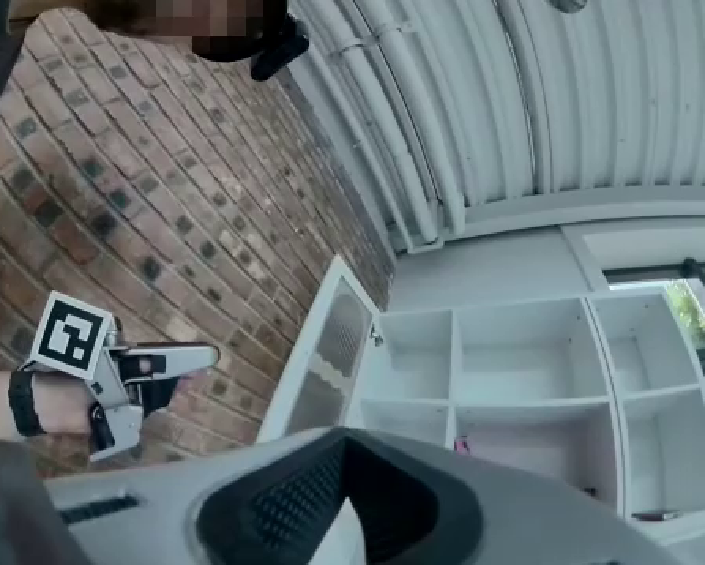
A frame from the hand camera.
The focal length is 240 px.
Operator: How do the surface at (268, 319) and the surface at (142, 330) compare, which is closer to the camera?
Robot: the surface at (142, 330)
Operator: Estimate the distance from the camera to the surface at (294, 207). Use mm. Roughly is fine.
Robot: 763 mm
Operator: Need depth of the surface at (369, 136) from the camera. Use mm. Roughly is fine.
Robot: 1250 mm
Operator: In three-dimensional space, how far apart are the surface at (320, 336) and the surface at (142, 330)? Use mm. Roughly is fine.
Robot: 395 mm
Operator: Which is closer: the surface at (483, 128), the surface at (320, 336)?
Robot: the surface at (320, 336)
Operator: Say whether the surface at (350, 166) is located less than 600 mm from the camera that shot this. Answer yes or no.
Robot: no
